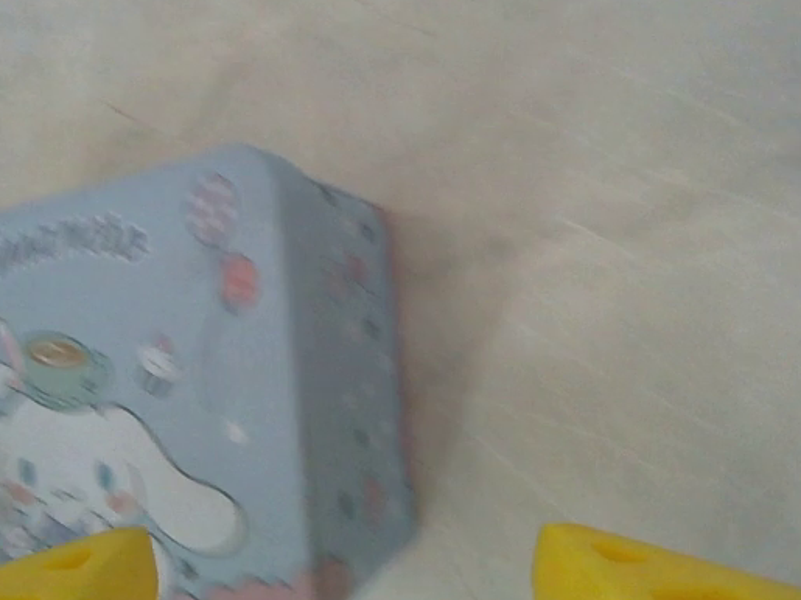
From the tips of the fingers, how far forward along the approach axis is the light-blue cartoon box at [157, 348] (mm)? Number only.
75

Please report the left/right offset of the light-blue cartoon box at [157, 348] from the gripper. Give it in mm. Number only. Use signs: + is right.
-48

